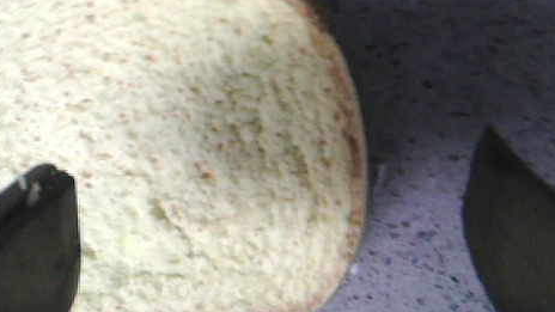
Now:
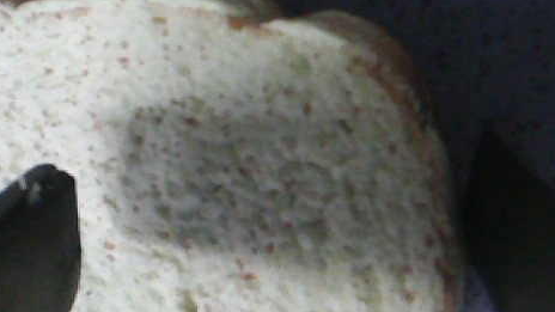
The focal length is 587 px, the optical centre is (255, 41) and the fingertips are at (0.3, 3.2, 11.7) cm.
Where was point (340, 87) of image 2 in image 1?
[260, 11]
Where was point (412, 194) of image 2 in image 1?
[320, 82]
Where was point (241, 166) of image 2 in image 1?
[192, 86]
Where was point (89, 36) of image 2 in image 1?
[59, 1]
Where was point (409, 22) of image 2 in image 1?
out of view
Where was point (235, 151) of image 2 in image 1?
[186, 75]
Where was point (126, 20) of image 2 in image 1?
out of view
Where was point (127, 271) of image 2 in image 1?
[103, 194]
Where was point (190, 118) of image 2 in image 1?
[148, 55]
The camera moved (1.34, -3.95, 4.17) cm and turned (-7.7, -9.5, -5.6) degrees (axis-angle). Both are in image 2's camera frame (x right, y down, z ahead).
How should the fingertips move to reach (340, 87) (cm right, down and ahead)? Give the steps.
Same point in image 1: (260, 11)
Lens distortion: small
Corrected for the turn = (260, 11) rotated by (7.7, 9.5, 5.6) degrees = (366, -65)
Disparity in y = -65 − 87 = -152 px
Pixels from centre = -65 − 41 = -106 px
Depth = (focal length × move down − pixels from centre × move ahead) ÷ disparity = (587 × (-3.95) − (-106) × 4.17) ÷ (-152) = (-2318.65 − (-442.02)) ÷ (-152) = -1876.63 ÷ (-152) = 12.3 cm
Right of the camera = (x − centre x) × depth ÷ focal length = (340 − 255) × 12.3 ÷ 587 = 1.8 cm
Down from the camera = (y − centre y) × depth ÷ focal length = (87 − 41) × 12.3 ÷ 587 = 1.0 cm
Offset = (right, down, depth) − fingertips = (1.8, 1.0, 12.3) − (0.3, 3.2, 11.7) = (1.5, -2.2, 0.6) cm
Between the fingers? maybe
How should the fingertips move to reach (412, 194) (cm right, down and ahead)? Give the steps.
Same point in image 1: (320, 82)
Lens distortion: small
Corrected for the turn = (320, 82) rotated by (7.7, 9.5, 5.6) degrees = (421, 14)
Disparity in y = 14 − 194 = -180 px
Pixels from centre = 14 − 41 = -27 px
Depth = (focal length × move down − pixels from centre × move ahead) ÷ disparity = (587 × (-3.95) − (-27) × 4.17) ÷ (-180) = (-2318.65 − (-112.59)) ÷ (-180) = -2206.06 ÷ (-180) = 12.3 cm
Right of the camera = (x − centre x) × depth ÷ focal length = (412 − 255) × 12.3 ÷ 587 = 3.3 cm
Down from the camera = (y − centre y) × depth ÷ focal length = (194 − 41) × 12.3 ÷ 587 = 3.2 cm
Offset = (right, down, depth) − fingertips = (3.3, 3.2, 12.3) − (0.3, 3.2, 11.7) = (3.0, 0.0, 0.6) cm
Between the fingers? maybe
